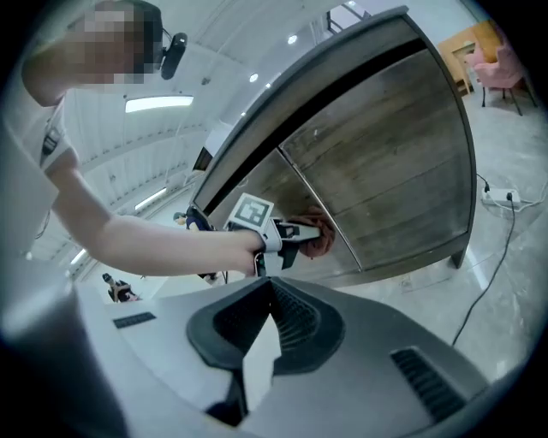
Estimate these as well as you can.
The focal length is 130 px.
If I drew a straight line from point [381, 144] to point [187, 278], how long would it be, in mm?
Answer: 1776 mm.
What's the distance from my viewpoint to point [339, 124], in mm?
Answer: 185 mm.
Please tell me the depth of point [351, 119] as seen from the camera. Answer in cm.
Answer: 17.2 cm.
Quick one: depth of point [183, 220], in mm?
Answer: 1881 mm.
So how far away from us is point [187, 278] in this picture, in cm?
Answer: 121.8 cm.
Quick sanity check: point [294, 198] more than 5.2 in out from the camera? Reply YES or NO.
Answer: YES.
